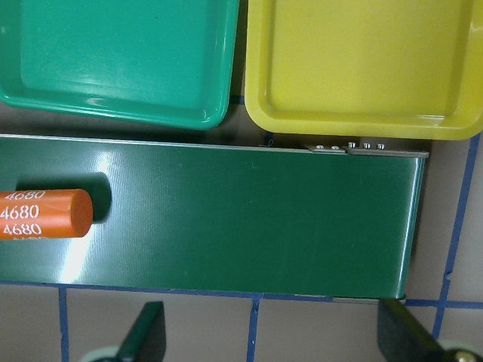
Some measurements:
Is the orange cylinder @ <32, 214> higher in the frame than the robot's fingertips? yes
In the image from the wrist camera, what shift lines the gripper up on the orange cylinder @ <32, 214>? left: 0.203 m, up: 0.014 m
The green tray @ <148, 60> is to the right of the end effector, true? no
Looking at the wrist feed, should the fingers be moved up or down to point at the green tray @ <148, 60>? up
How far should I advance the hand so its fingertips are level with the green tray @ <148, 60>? 0.238 m
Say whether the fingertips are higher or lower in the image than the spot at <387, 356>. higher
